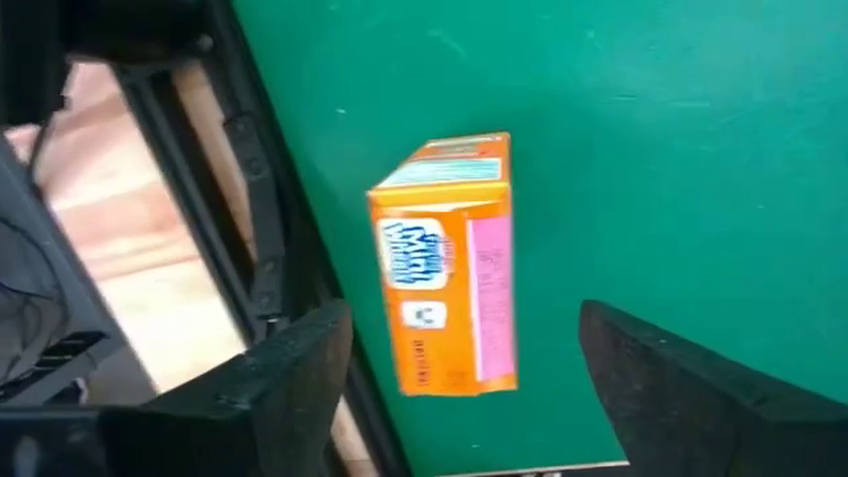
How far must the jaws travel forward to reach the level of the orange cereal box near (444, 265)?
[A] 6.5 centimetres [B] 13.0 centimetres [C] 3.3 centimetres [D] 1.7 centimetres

[D]

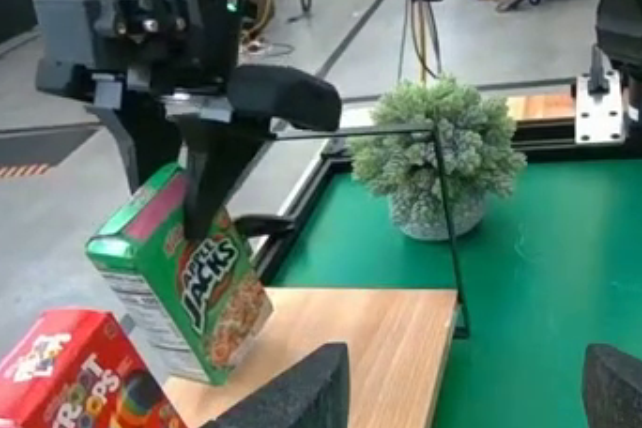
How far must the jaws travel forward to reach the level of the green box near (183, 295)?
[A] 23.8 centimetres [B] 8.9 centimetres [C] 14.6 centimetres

[A]

